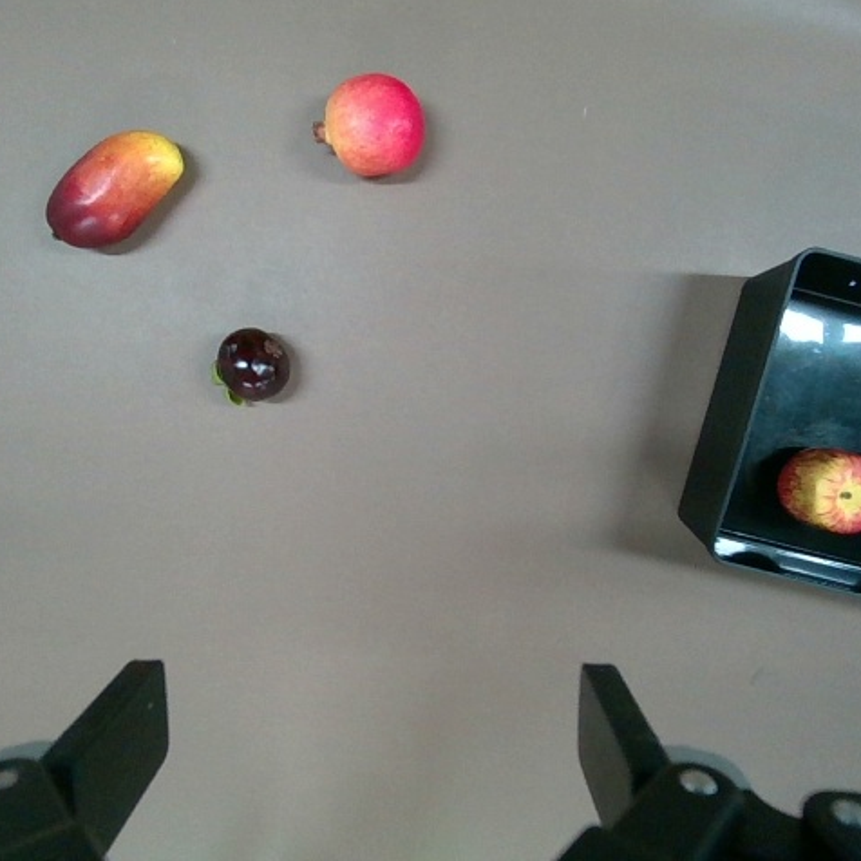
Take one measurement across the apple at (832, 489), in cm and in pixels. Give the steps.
Physical size ≈ 6.4 cm
Opposite edges: (824, 528), (842, 450)
Size in the image = √((842 - 824)² + (528 - 450)²) = 80 px
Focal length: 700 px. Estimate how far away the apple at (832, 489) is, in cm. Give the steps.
Distance = focal length × physical size / size in the image = 700 × 6.4 / 80 = 56.0 cm
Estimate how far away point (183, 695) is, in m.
0.657
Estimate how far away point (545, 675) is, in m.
0.647
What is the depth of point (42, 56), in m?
0.590
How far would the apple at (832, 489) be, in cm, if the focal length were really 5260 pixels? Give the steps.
Distance = focal length × physical size / size in the image = 5260 × 6.4 / 80 = 420.8 cm
